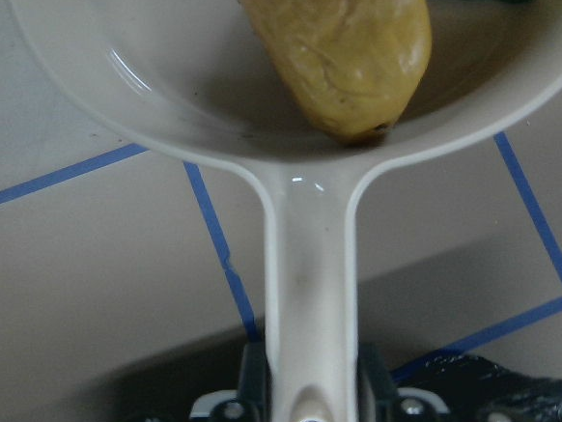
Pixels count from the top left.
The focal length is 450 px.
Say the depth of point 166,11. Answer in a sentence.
The depth is 198 mm.
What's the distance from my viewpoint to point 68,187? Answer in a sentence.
It's roughly 353 mm from the lens.
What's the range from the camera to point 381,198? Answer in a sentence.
That's 355 mm.
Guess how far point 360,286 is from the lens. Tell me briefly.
Roughly 344 mm.
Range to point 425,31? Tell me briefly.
Roughly 160 mm from the viewpoint.
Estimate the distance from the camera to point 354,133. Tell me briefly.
Approximately 172 mm.
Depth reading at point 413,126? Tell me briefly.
Around 187 mm.
